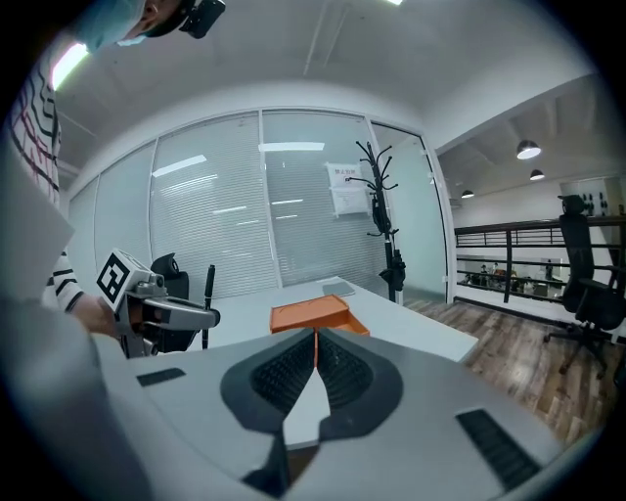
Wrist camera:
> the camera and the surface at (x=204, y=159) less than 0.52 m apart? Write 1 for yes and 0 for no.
0
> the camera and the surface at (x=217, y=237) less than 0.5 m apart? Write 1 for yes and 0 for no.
0
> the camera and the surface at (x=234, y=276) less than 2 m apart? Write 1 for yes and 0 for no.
1
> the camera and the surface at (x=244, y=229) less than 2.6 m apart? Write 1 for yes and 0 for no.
1
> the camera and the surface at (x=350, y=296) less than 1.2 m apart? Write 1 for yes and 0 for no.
1
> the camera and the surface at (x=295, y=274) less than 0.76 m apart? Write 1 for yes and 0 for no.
0
